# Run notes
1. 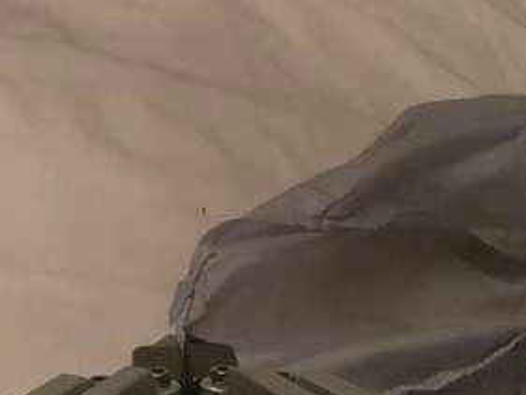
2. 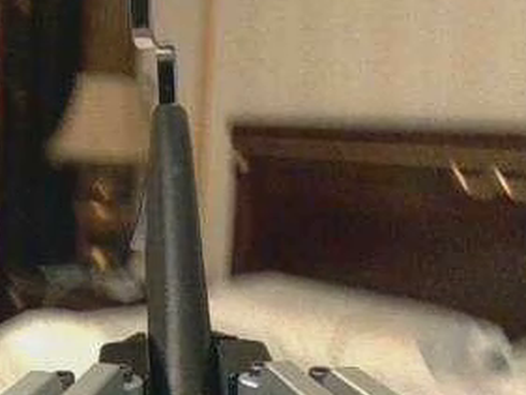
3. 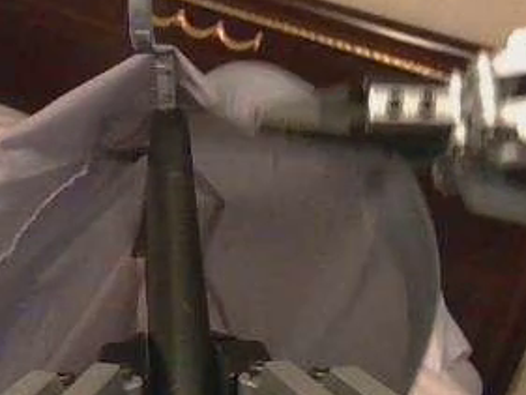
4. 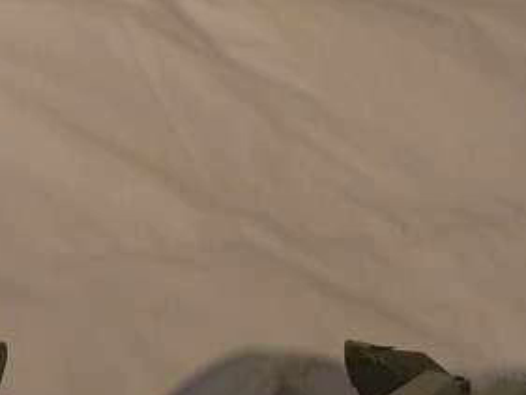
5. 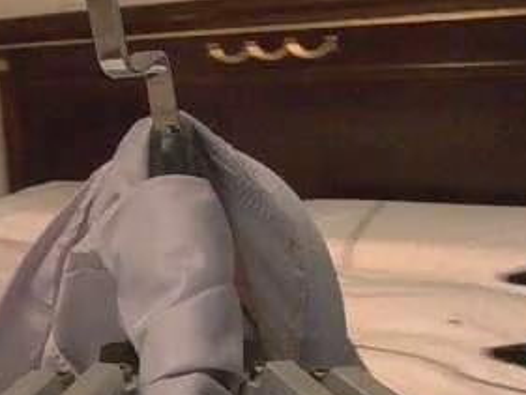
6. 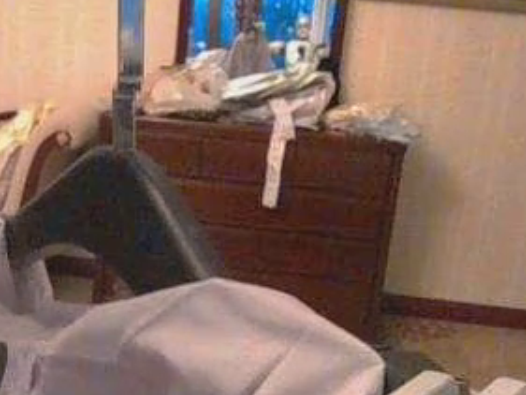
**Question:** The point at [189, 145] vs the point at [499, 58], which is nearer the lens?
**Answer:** the point at [189, 145]

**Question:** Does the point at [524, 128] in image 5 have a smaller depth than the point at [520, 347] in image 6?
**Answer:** yes

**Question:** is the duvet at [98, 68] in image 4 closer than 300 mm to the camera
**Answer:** no

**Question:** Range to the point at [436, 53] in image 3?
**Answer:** 1704 mm

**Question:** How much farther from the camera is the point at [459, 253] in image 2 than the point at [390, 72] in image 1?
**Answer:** 1591 mm

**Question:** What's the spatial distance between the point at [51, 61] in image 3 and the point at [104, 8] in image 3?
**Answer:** 214 mm

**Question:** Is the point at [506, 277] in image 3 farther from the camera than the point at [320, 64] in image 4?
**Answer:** yes

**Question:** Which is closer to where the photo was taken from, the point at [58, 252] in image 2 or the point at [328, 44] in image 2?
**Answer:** the point at [328, 44] in image 2

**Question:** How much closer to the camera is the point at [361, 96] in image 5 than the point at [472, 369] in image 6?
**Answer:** 1177 mm

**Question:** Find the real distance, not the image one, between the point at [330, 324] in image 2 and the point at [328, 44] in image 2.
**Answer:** 951 mm

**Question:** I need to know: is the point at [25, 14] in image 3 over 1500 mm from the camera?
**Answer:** yes

